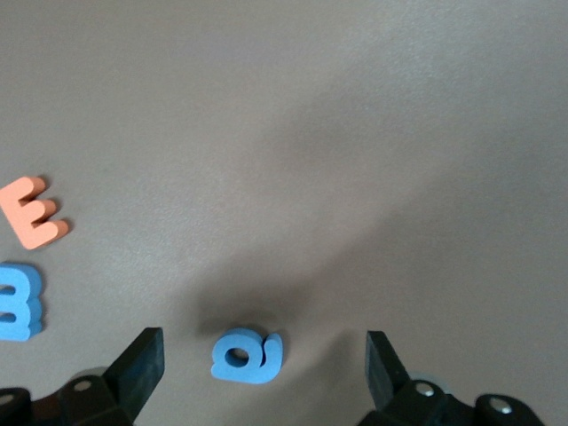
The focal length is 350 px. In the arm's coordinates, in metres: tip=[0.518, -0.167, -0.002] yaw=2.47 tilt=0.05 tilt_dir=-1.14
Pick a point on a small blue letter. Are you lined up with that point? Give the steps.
Small blue letter: at (247, 356)
Where the gripper would land: (265, 346)
Offset right in the picture ≈ -0.010 m
Offset up in the picture ≈ -0.007 m
Picture right, in the arm's axes = (cos(yaw), sin(yaw)) = (cos(2.47), sin(2.47)) = (-0.783, 0.622)
Picture up, in the arm's axes = (-sin(yaw), cos(yaw)) = (-0.622, -0.783)
Move = offset right × picture right + offset up × picture up = -0.010 × (-0.783, 0.622) + (-0.007) × (-0.622, -0.783) = (0.012, -0.001) m
New position = tip + move = (0.518, -0.167) + (0.012, -0.001) = (0.530, -0.168) m
Length of the move = √(0.012² + (-0.001)²) = 0.012 m
Lined up (within 0.02 m)? 0.012 < 0.02, so yes
